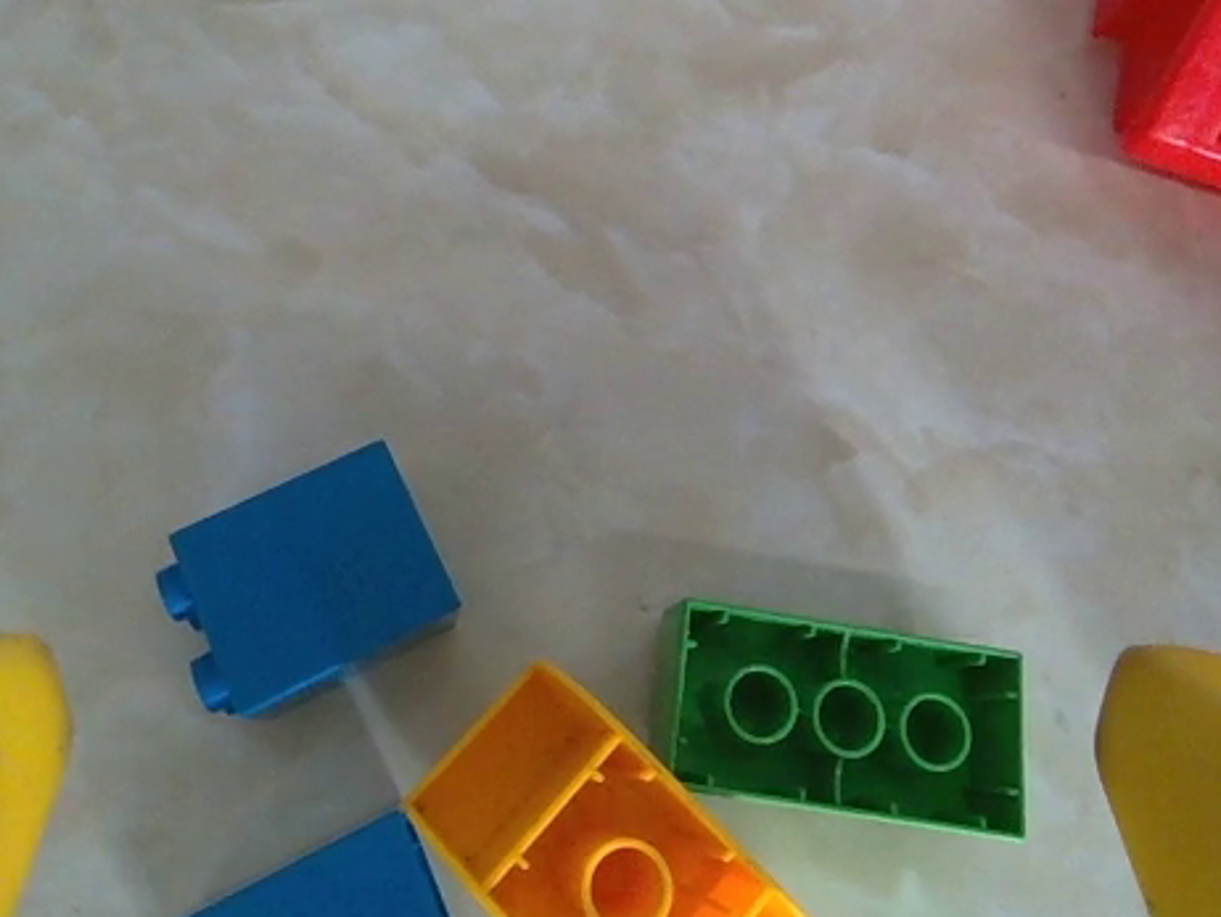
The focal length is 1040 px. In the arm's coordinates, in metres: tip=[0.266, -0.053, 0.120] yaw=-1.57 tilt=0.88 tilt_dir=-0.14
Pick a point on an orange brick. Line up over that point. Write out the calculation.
Orange brick: pixel (606, 836)
Going straight down, the gripper lands at: (495, 729)
Error right in the image ≈ 0.016 m
Error up in the image ≈ -0.015 m
Image right, in the arm's axes = (cos(yaw), sin(yaw)) = (cos(-1.57), sin(-1.57)) = (0.001, -1.000)
Image up, in the arm's axes = (-sin(yaw), cos(yaw)) = (1.000, 0.001)
Move = error right × image right + error up × image up = 0.016 × (0.001, -1.000) + (-0.015) × (1.000, 0.001) = (-0.015, -0.016) m
Goal = tip + move = (0.266, -0.053) + (-0.015, -0.016) = (0.251, -0.069) m
Length of the move = √((-0.015)² + (-0.016)²) = 0.022 m
Lined up already (within 0.02 m)? 0.022 ≥ 0.02, so no
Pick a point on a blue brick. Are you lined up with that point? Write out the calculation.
Blue brick: pixel (307, 577)
Going straight down, the gripper lands at: (495, 729)
Error right in the image ≈ -0.032 m
Error up in the image ≈ 0.023 m
Image right, in the arm's axes = (cos(yaw), sin(yaw)) = (cos(-1.57), sin(-1.57)) = (0.001, -1.000)
Image up, in the arm's axes = (-sin(yaw), cos(yaw)) = (1.000, 0.001)
Move = error right × image right + error up × image up = -0.032 × (0.001, -1.000) + 0.023 × (1.000, 0.001) = (0.023, 0.032) m
Goal = tip + move = (0.266, -0.053) + (0.023, 0.032) = (0.289, -0.021) m
Length of the move = √(0.023² + 0.032²) = 0.039 m
Lined up (within 0.02 m)? 0.039 ≥ 0.02, so no
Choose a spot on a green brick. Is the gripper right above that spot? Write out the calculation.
Green brick: pixel (849, 714)
Going straight down, the gripper lands at: (495, 729)
Error right in the image ≈ 0.065 m
Error up in the image ≈ 0.003 m
Image right, in the arm's axes = (cos(yaw), sin(yaw)) = (cos(-1.57), sin(-1.57)) = (0.001, -1.000)
Image up, in the arm's axes = (-sin(yaw), cos(yaw)) = (1.000, 0.001)
Move = error right × image right + error up × image up = 0.065 × (0.001, -1.000) + 0.003 × (1.000, 0.001) = (0.003, -0.065) m
Goal = tip + move = (0.266, -0.053) + (0.003, -0.065) = (0.269, -0.118) m
Length of the move = √(0.003² + (-0.065)²) = 0.065 m
Lined up (within 0.02 m)? 0.065 ≥ 0.02, so no
